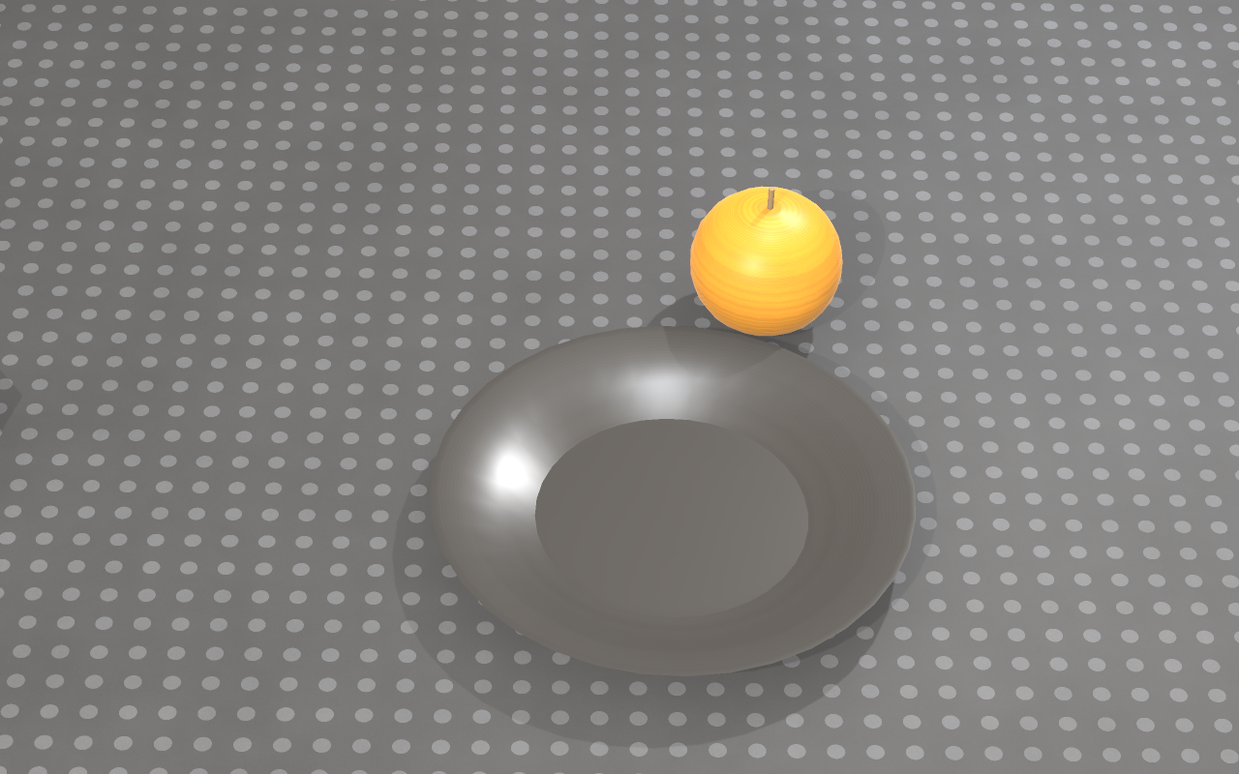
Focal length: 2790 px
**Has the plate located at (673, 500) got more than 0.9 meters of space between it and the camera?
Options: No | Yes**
Yes

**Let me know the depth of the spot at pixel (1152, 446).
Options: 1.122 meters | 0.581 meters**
1.122 meters

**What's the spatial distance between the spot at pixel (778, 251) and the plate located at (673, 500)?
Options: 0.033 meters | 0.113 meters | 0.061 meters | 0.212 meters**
0.113 meters

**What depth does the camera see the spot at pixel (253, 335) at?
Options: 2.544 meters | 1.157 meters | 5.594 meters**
1.157 meters

